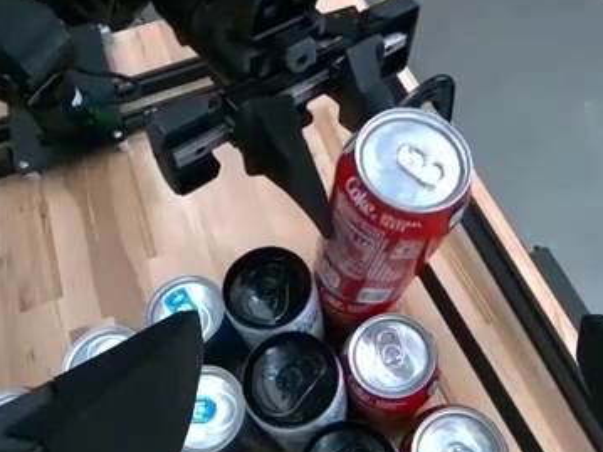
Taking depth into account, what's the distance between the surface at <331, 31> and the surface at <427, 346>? 8.0 in
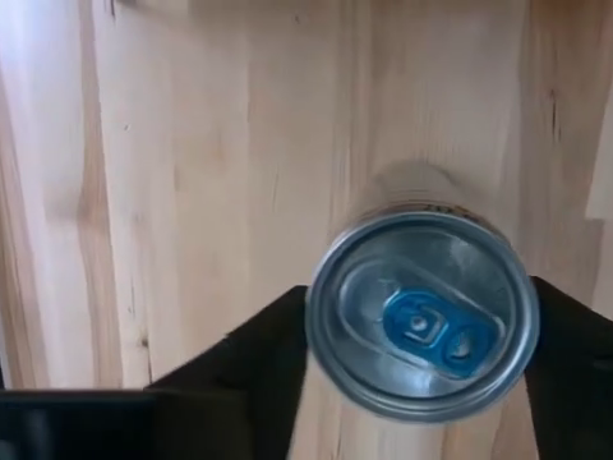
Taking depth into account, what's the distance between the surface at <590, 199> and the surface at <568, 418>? 6.4 in
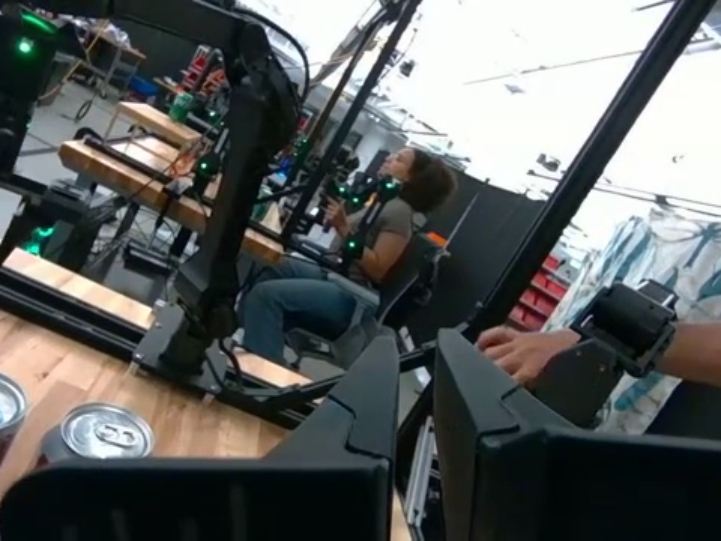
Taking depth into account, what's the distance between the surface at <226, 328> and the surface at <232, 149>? 9.4 in
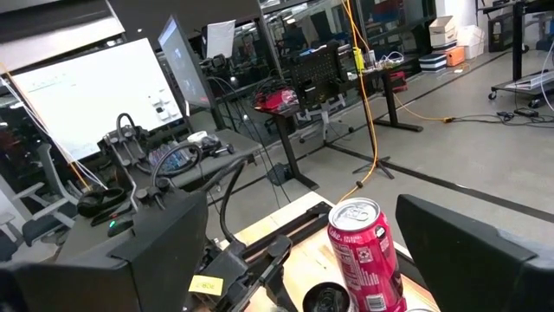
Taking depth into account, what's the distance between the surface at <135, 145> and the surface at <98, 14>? 125.4 in
